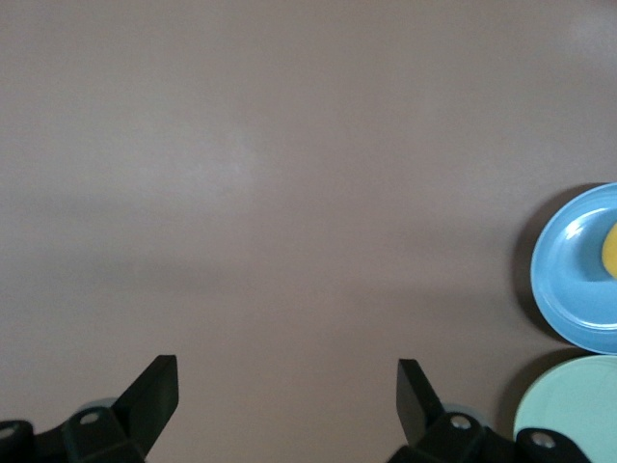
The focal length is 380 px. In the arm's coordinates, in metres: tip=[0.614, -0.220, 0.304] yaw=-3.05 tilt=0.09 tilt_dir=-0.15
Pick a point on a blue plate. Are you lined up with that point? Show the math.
Blue plate: at (575, 289)
Going straight down, the gripper lands at: (324, 268)
Offset right in the picture ≈ 0.292 m
Offset up in the picture ≈ -0.023 m
Picture right, in the arm's axes = (cos(yaw), sin(yaw)) = (cos(-3.05), sin(-3.05)) = (-0.996, -0.091)
Picture up, in the arm's axes = (-sin(yaw), cos(yaw)) = (0.091, -0.996)
Move = offset right × picture right + offset up × picture up = 0.292 × (-0.996, -0.091) + (-0.023) × (0.091, -0.996) = (-0.293, -0.004) m
Goal = tip + move = (0.614, -0.220) + (-0.293, -0.004) = (0.321, -0.224) m
Distance to move = √((-0.293)² + (-0.004)²) = 0.293 m
Lined up (within 0.02 m)? 0.293 ≥ 0.02, so no
